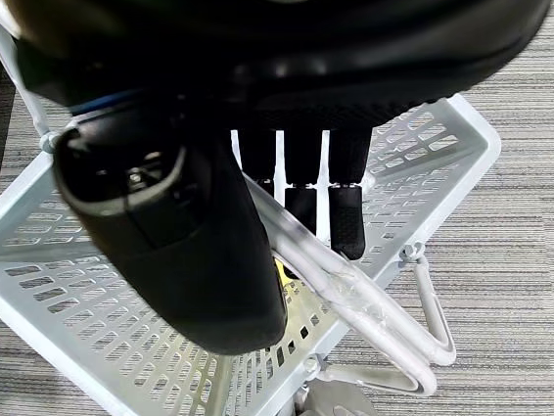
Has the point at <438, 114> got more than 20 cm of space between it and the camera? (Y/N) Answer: Y
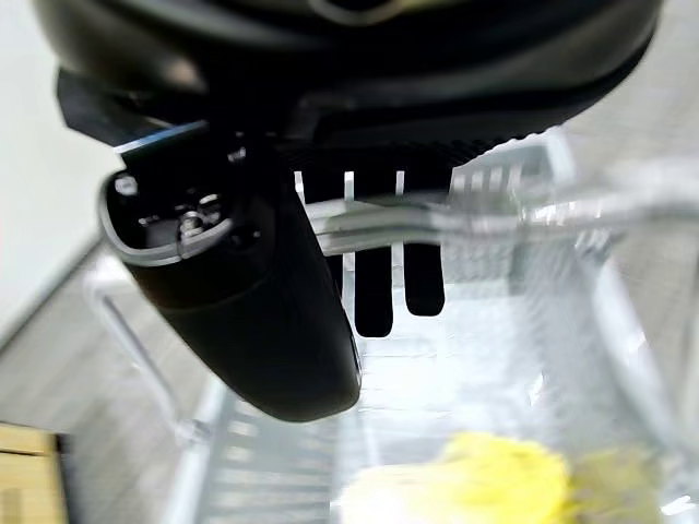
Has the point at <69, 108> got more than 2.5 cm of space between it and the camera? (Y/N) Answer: Y
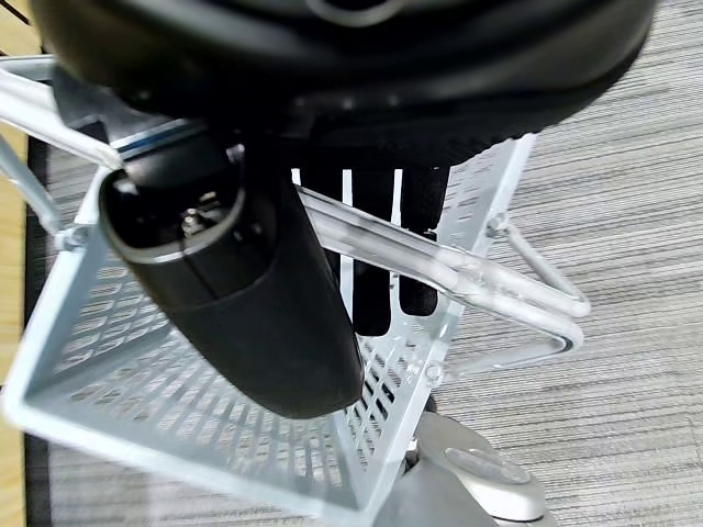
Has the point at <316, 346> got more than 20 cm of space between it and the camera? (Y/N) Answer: N
